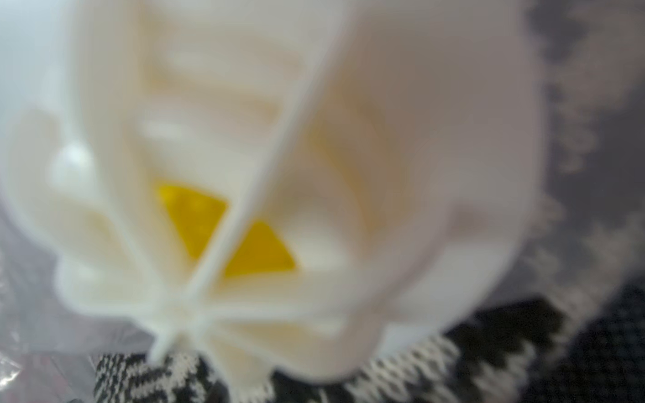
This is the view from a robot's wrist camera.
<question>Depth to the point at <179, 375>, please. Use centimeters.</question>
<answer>Close to 9.4 centimeters.</answer>
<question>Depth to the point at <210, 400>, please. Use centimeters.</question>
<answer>Close to 7.6 centimeters.</answer>
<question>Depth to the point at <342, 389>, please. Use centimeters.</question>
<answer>Close to 6.2 centimeters.</answer>
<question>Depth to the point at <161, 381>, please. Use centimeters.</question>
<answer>Close to 9.9 centimeters.</answer>
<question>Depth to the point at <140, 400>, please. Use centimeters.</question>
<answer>Close to 10.4 centimeters.</answer>
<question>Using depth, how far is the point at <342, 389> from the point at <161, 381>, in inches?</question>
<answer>Looks like 3.0 inches.</answer>
